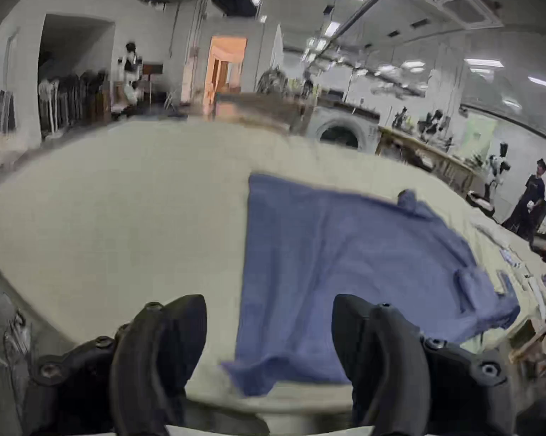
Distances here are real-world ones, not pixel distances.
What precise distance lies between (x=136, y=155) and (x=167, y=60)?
6250 mm

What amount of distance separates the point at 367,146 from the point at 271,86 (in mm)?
998

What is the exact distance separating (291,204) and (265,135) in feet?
1.971

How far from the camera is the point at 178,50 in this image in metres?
3.995

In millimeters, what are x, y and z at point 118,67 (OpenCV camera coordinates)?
(-2587, -2490, 2051)

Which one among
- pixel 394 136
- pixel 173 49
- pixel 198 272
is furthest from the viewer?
pixel 173 49

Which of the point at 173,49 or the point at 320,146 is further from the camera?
the point at 173,49

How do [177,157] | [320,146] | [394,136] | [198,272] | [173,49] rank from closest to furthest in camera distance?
[198,272] → [177,157] → [320,146] → [394,136] → [173,49]

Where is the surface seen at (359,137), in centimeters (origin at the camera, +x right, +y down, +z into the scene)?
(74.9, -68.5, 154.5)

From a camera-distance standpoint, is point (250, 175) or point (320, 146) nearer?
point (250, 175)

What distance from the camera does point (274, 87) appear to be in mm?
1525

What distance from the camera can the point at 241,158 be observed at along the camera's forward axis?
59.6 centimetres

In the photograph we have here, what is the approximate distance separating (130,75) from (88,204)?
3.771 metres

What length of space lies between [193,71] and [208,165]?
6593 mm

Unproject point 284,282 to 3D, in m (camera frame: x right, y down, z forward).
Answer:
(0.016, 0.092, 0.279)

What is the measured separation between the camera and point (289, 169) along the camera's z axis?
0.597 m

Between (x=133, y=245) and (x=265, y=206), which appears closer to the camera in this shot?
(x=133, y=245)

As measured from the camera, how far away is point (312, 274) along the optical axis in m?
0.295

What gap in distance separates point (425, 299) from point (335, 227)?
22.7 cm

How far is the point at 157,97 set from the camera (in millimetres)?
4095

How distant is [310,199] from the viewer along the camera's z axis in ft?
1.484

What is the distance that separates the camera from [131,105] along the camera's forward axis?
8.459 feet

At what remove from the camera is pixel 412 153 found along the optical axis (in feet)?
12.207
